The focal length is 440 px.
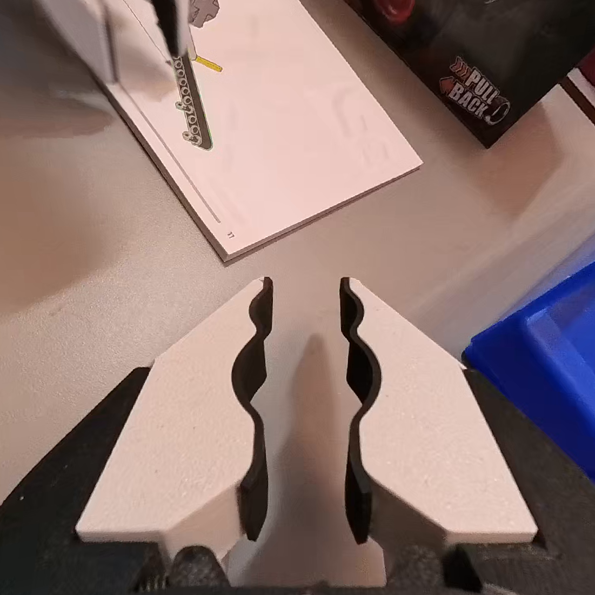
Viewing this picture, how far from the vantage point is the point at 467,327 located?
20.1 centimetres

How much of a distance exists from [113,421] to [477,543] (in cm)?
6.4

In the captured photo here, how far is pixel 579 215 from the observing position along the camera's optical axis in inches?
10.65

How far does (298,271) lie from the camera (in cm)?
18.1

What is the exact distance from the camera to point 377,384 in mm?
88

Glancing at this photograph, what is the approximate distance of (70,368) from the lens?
0.447ft

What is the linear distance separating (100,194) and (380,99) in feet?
0.524

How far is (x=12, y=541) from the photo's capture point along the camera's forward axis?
6.1 centimetres

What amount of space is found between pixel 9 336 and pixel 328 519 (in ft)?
0.385

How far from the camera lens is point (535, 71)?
225 mm

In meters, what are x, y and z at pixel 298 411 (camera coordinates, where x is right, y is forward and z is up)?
(0.001, 0.156, -0.042)

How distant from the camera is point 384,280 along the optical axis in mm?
194

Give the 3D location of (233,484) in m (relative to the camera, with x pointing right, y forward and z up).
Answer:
(-0.010, 0.068, -0.030)
